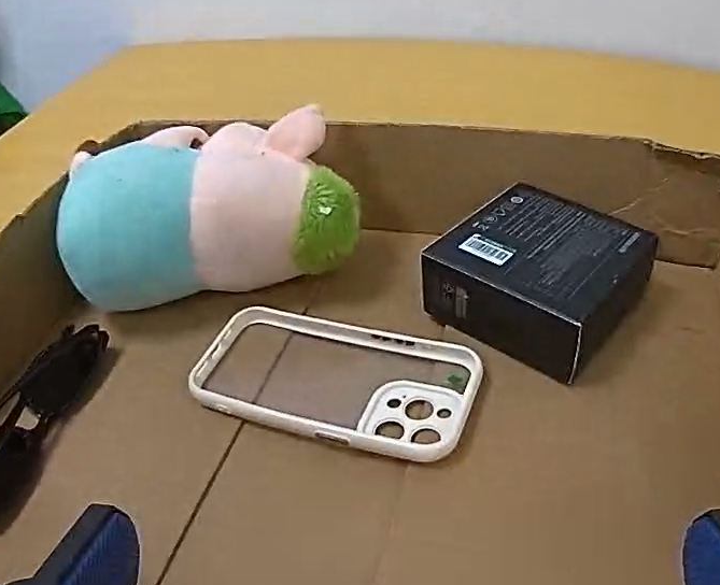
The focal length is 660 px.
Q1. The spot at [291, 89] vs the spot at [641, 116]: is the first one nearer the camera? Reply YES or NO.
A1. NO

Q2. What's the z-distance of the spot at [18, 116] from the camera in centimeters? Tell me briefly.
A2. It's roughly 106.9 centimeters from the lens.

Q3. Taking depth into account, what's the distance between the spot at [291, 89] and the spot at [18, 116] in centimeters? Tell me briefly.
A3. roughly 67.1 centimeters

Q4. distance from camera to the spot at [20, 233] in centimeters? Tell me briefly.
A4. Maybe 37.2 centimeters.

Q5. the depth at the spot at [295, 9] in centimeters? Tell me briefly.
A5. Approximately 83.3 centimeters.

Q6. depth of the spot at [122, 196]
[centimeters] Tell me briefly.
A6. Estimated at 35.3 centimeters.

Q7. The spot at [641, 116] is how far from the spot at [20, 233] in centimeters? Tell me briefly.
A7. That's roughly 55.9 centimeters.

